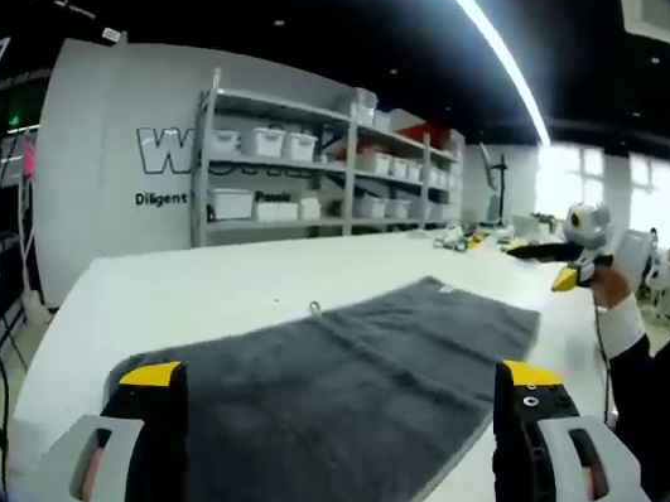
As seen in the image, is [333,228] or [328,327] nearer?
[328,327]

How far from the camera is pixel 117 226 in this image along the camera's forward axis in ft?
6.044

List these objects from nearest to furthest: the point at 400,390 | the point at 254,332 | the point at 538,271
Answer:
the point at 400,390
the point at 254,332
the point at 538,271

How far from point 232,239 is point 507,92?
14.264 ft

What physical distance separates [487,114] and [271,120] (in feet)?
12.402

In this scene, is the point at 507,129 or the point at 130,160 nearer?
the point at 130,160

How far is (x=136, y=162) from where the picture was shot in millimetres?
1858

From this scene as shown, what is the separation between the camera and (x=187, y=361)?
0.950 ft

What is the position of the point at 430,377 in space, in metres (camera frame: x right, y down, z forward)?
(0.120, 0.160, 0.295)

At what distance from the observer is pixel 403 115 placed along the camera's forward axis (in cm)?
409.3

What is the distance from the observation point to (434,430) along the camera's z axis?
0.685ft

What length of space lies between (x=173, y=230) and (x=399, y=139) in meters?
2.839

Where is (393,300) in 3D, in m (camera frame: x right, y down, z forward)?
(0.120, 0.103, 0.539)

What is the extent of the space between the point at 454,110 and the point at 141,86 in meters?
4.629

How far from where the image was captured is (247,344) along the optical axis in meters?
0.352

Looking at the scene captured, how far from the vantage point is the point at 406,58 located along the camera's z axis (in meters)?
2.578

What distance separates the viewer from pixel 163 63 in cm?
172.8
